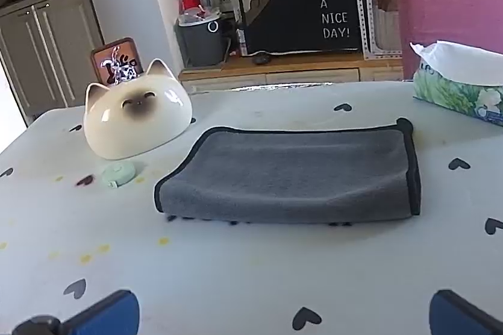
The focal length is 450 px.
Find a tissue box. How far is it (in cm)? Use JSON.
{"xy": [487, 86], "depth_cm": 54.1}
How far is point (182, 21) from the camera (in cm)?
223.6
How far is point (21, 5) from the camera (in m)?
2.25
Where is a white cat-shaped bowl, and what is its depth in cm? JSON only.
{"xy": [132, 116], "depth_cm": 61.7}
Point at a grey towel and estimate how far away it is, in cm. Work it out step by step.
Position in the image: (356, 173)
Endpoints: (159, 180), (417, 168)
Size in pixels = √((417 − 159)² + (180 − 168)²) = 258 px
Actual size ≈ 29.5 cm
Distance from the camera = focal length × actual size / size in pixels = 450 × 29.5 / 258 = 51.5 cm
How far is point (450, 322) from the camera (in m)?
0.11
